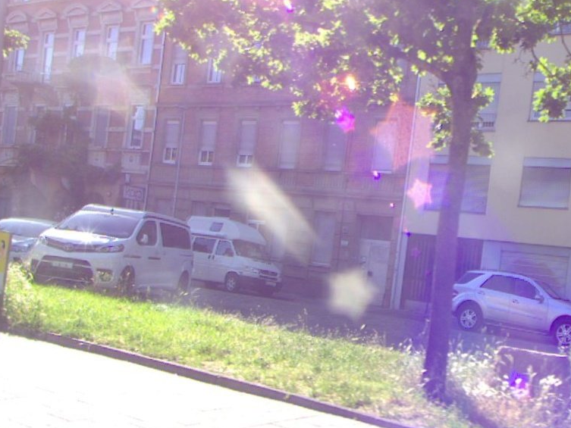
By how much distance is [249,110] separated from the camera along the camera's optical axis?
32731 millimetres

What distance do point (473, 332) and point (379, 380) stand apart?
12844mm

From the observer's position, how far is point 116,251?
16.7 meters

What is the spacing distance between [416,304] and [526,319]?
7.38m

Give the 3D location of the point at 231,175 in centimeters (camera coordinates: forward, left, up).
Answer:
(3296, 210, 150)

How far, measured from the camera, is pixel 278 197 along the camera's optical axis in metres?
31.1

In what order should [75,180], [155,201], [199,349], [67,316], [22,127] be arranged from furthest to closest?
[22,127] > [75,180] > [155,201] > [67,316] > [199,349]

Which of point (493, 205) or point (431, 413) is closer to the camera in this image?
point (431, 413)

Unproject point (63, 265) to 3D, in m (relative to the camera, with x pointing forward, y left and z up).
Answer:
(16.33, 4.37, -1.06)

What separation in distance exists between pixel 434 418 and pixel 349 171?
2274 centimetres

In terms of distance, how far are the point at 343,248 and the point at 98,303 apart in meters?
16.2

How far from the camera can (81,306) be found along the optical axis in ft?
40.2

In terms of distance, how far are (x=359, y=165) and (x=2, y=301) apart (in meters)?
18.9

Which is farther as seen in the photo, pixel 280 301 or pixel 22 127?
pixel 22 127

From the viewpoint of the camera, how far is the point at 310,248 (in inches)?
1171

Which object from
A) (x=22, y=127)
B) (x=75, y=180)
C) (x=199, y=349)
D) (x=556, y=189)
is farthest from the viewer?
(x=22, y=127)

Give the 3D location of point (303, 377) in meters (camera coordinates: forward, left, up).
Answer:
(8.11, -0.20, -1.71)

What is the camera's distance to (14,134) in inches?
1733

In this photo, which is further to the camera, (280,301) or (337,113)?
(280,301)

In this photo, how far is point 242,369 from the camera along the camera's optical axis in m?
8.25

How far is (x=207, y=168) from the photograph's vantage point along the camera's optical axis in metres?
33.9

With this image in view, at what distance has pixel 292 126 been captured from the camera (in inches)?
1234

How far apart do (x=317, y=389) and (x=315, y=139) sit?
23200 mm
